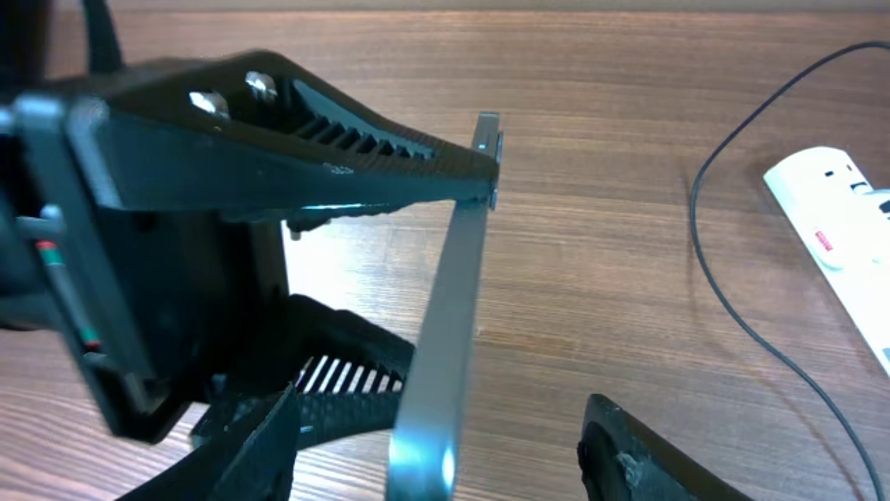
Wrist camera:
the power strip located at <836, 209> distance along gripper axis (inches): 10.9
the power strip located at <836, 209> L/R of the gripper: right
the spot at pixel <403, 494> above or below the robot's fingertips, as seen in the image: below
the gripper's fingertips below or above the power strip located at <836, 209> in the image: below
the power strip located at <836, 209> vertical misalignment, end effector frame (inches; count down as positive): 2.0
